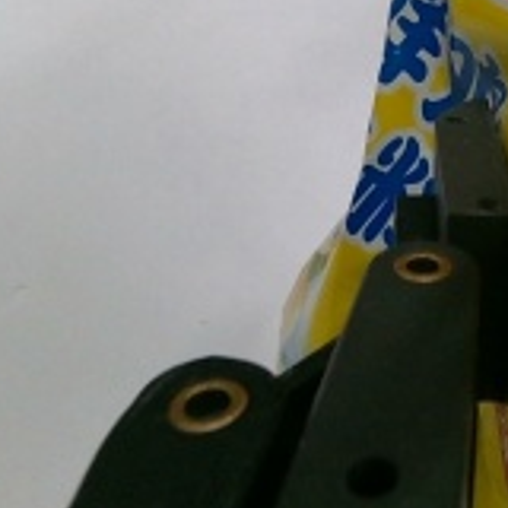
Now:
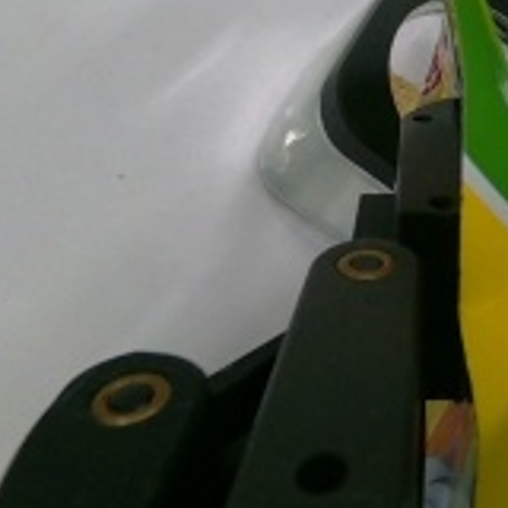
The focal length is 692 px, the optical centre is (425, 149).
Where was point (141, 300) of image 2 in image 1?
hidden
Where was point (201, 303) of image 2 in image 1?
hidden
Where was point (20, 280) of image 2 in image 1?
hidden
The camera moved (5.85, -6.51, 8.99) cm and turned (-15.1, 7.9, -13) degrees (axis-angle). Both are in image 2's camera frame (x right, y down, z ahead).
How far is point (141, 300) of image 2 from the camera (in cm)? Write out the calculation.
In image 1: hidden, so can't triangulate
Depth ≈ 22.1 cm
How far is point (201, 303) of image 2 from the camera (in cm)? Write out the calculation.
In image 1: hidden, so can't triangulate
Depth ≈ 23.0 cm
